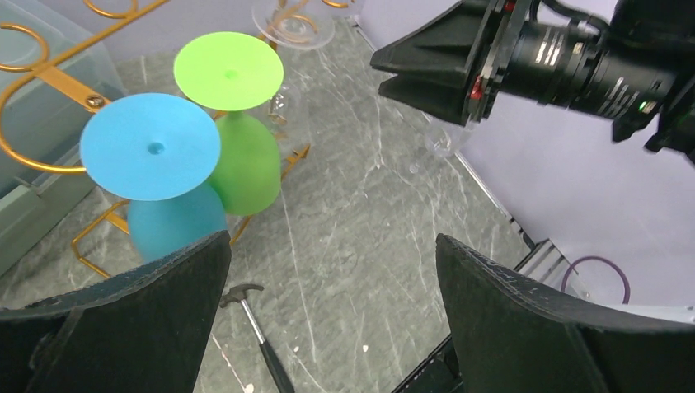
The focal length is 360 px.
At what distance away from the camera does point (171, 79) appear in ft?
2.072

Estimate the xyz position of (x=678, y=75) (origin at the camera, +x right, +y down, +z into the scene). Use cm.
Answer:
(21.5, -7.8, 23.0)

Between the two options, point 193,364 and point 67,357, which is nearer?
point 67,357

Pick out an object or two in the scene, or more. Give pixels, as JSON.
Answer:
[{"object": "green glass", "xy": [242, 170]}, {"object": "blue glass", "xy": [151, 147]}]

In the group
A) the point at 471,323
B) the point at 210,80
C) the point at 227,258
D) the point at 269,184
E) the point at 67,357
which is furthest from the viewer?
the point at 269,184

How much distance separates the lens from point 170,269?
0.329 ft

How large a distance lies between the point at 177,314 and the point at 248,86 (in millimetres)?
186

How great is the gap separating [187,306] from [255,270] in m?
0.442

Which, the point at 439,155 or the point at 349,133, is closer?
the point at 349,133

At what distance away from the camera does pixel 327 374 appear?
19.95 inches

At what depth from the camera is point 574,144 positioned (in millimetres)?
656

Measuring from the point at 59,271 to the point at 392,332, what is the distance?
0.473 meters

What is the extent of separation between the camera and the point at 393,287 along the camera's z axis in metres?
0.602

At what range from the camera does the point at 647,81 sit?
0.769 ft

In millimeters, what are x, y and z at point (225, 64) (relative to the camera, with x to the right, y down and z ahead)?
(-88, -95, 255)

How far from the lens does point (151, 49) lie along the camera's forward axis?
0.636m

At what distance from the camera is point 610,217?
660mm

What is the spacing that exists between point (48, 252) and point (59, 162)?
0.139m
